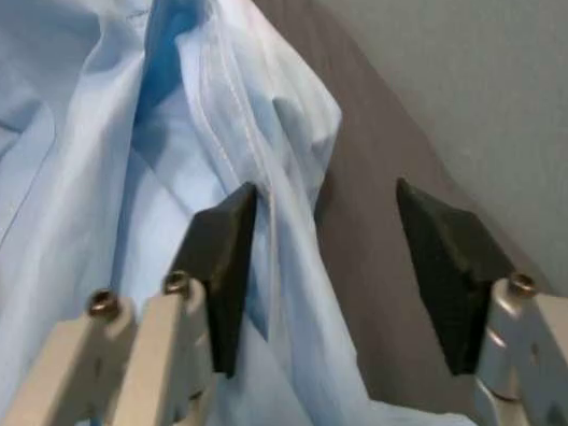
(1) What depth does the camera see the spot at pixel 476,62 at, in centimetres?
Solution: About 31.8 centimetres from the camera.
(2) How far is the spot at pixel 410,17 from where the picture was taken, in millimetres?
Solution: Somewhere near 356 millimetres.
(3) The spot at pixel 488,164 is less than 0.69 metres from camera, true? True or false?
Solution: True
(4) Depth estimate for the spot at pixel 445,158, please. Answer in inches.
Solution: About 14.5 inches from the camera.
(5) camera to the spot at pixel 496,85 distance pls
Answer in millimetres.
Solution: Somewhere near 310 millimetres.
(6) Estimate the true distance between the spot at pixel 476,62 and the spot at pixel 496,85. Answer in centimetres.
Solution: Somewhere around 2.4 centimetres.
